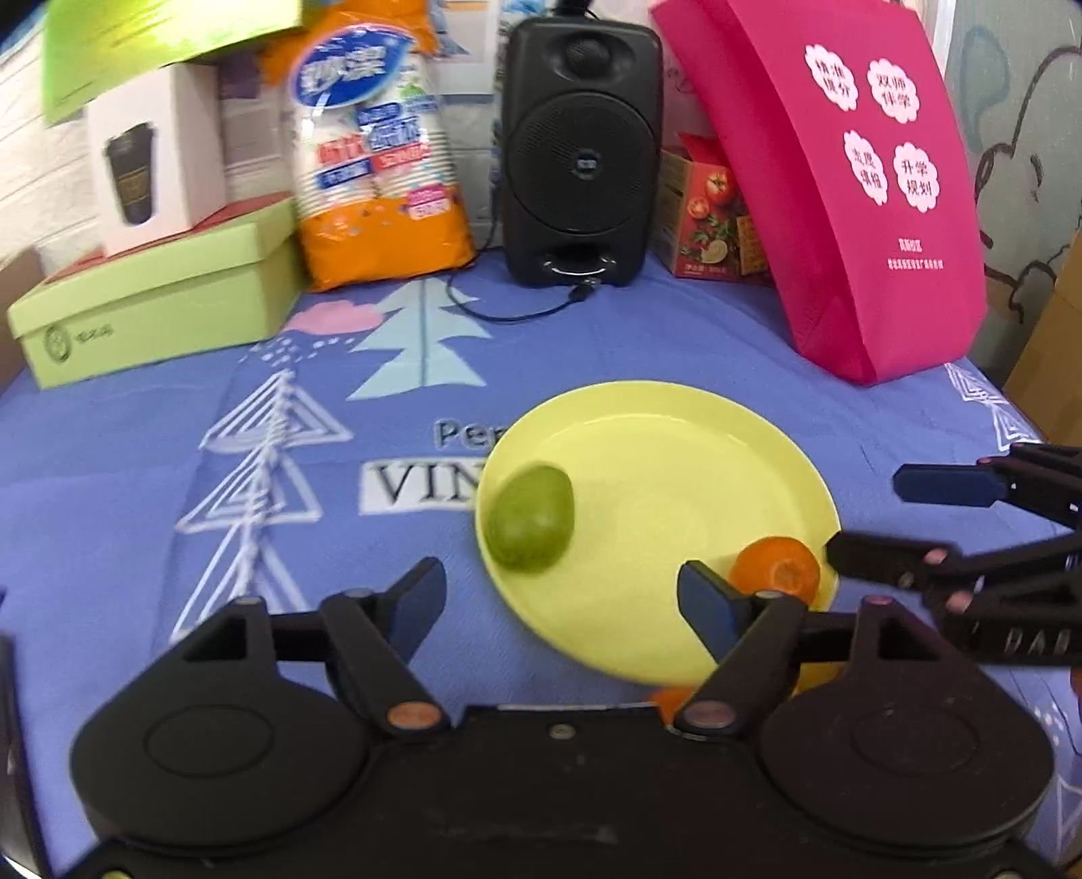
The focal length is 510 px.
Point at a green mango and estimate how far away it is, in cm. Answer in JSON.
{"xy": [531, 517], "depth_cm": 21.3}
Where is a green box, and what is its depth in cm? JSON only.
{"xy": [227, 285], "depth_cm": 29.3}
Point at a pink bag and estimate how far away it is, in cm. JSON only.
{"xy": [828, 105], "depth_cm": 31.4}
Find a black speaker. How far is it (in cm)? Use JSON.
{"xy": [580, 126], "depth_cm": 32.0}
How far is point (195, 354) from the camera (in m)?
0.316
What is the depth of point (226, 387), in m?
0.290
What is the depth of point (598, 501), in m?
0.255
